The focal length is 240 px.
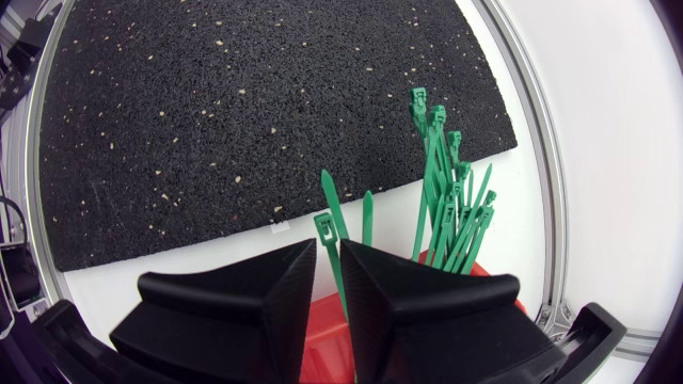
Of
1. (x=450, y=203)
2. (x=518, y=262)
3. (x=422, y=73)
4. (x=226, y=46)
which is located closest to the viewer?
(x=450, y=203)

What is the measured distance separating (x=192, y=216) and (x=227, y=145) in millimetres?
62

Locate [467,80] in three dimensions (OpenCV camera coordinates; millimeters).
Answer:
(164, -120, 241)

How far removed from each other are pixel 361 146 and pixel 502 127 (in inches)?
7.95

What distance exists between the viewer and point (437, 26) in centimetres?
23.9

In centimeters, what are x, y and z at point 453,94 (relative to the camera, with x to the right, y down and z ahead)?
(13.4, -9.4, 23.2)

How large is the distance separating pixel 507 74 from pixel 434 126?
0.315 m

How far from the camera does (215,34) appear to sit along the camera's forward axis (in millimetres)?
177

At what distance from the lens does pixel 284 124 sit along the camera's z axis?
18.7cm

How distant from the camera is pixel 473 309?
0.125ft

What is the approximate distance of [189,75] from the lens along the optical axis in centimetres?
17.0

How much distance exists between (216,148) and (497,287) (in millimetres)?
189

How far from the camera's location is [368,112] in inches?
8.07

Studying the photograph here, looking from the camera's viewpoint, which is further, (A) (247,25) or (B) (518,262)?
(B) (518,262)

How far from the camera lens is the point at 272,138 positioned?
184 mm

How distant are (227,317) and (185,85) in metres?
0.199

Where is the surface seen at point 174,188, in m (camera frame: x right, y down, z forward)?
(-0.124, 0.006, 0.163)

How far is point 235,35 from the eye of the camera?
0.181m

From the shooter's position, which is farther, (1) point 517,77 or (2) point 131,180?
(1) point 517,77

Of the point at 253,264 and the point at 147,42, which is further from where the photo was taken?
the point at 147,42

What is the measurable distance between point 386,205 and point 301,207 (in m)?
0.078

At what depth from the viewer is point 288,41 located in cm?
19.3

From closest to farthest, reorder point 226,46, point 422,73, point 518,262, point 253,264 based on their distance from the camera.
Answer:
point 253,264, point 226,46, point 422,73, point 518,262
